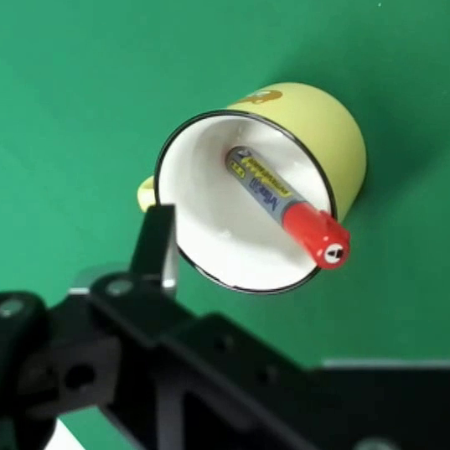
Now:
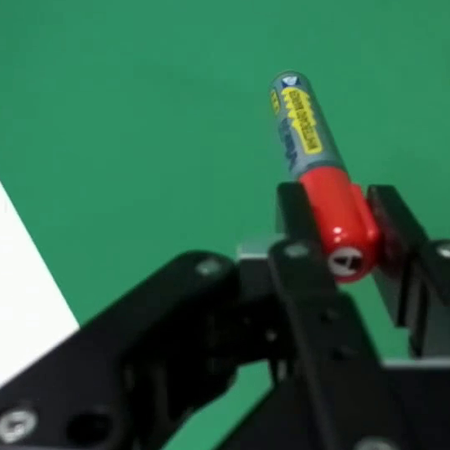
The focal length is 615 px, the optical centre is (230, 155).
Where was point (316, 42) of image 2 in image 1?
out of view
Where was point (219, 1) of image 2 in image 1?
out of view
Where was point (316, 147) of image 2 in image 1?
moved
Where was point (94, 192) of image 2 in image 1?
out of view
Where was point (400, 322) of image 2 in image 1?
on the gripper
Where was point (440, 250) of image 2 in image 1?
on the gripper
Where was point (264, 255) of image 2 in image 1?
on the gripper
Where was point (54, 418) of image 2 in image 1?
on the gripper
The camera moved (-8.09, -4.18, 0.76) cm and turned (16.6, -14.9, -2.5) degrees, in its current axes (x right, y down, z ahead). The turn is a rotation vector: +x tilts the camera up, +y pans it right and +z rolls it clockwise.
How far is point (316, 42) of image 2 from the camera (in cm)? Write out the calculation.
Match in image 1: out of view, so can't triangulate
Depth ≈ 43.4 cm
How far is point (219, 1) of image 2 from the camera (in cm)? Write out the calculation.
Match in image 1: out of view, so can't triangulate
Depth ≈ 48.7 cm
